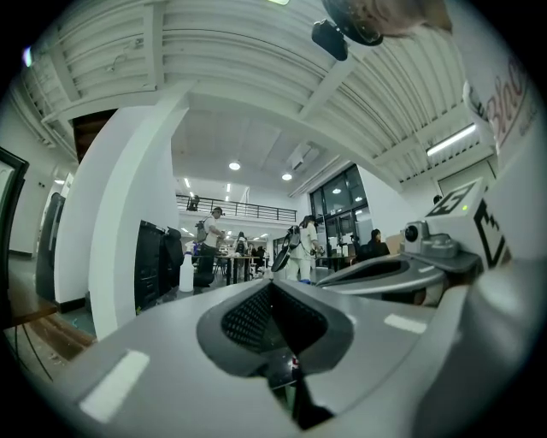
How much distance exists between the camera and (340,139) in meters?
1.62

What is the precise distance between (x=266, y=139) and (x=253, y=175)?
2.15 meters

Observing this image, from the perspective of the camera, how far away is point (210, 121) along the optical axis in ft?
12.93

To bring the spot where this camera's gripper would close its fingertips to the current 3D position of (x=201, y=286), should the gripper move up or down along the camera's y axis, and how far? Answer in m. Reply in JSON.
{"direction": "down", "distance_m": 0.794}

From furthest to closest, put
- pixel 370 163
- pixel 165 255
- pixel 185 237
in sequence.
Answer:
pixel 185 237 → pixel 370 163 → pixel 165 255

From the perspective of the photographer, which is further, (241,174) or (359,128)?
(241,174)

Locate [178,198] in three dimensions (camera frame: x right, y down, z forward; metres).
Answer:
(-4.474, -0.983, 5.266)

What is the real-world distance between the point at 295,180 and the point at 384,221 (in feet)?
16.30

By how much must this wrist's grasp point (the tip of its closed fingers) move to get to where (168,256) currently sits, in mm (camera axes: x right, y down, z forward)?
(-1298, 410, 1203)

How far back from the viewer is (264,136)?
15.696 ft

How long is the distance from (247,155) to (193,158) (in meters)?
2.78

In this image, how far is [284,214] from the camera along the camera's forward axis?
23.748 feet

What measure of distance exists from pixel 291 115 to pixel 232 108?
0.69 metres

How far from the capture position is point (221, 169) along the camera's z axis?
19.749ft

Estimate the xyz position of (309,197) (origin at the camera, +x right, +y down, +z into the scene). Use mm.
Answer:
(2063, -1219, 7050)

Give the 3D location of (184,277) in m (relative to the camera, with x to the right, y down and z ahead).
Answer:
(-0.480, 0.318, 0.583)

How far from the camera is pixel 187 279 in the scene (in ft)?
1.94

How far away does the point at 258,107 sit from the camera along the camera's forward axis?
1.16 meters

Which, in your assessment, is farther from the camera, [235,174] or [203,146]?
[235,174]

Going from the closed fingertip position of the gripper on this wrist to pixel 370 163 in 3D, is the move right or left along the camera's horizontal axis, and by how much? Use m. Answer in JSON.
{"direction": "right", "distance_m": 1.799}

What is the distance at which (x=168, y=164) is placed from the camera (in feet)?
7.54

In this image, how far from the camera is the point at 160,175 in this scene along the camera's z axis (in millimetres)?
1913

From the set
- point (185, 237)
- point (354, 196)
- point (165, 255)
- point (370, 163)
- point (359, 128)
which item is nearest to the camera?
point (165, 255)

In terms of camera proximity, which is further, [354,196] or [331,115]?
[354,196]

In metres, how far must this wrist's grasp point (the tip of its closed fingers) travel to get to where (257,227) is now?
6.24

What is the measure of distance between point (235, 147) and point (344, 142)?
498.3cm

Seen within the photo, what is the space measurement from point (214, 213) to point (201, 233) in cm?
51.5
